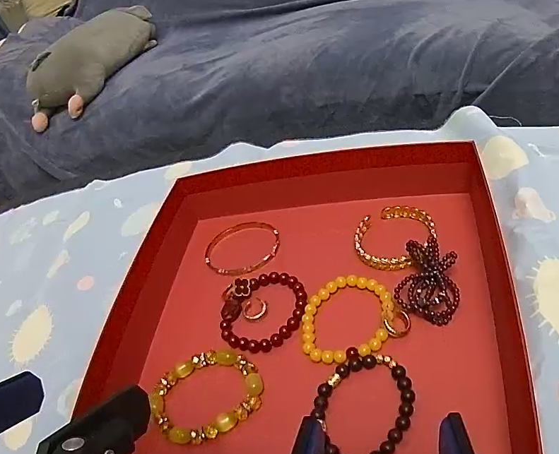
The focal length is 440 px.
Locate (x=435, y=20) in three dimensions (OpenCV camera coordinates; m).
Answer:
(0.292, -0.448, 0.806)

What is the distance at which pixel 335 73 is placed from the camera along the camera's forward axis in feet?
2.687

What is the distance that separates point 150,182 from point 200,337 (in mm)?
252

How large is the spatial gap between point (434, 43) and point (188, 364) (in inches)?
29.32

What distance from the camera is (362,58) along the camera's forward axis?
0.801 m

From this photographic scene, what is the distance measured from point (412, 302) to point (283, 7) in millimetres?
1101

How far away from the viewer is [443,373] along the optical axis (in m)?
0.219

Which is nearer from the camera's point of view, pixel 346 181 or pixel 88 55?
pixel 346 181

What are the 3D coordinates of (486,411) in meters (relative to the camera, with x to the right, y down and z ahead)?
(0.106, 0.095, 0.194)

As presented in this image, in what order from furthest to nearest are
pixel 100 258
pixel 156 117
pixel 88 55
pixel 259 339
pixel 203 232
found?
pixel 88 55, pixel 156 117, pixel 100 258, pixel 203 232, pixel 259 339

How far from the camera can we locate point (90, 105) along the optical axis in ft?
3.349

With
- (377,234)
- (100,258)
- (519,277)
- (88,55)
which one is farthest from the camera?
(88,55)

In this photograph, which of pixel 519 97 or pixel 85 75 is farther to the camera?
pixel 85 75

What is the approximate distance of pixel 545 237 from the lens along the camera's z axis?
0.828ft

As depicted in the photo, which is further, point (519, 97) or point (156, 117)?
point (156, 117)

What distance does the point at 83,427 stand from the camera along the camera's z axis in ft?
0.369

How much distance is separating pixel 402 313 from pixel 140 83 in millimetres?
935

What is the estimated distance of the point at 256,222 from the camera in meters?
0.363

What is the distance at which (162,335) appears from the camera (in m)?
0.305

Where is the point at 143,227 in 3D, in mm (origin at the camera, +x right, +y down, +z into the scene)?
(-135, -4, 422)

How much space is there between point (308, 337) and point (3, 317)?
0.354m

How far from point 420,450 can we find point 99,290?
302mm

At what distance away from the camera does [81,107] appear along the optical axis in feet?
3.303
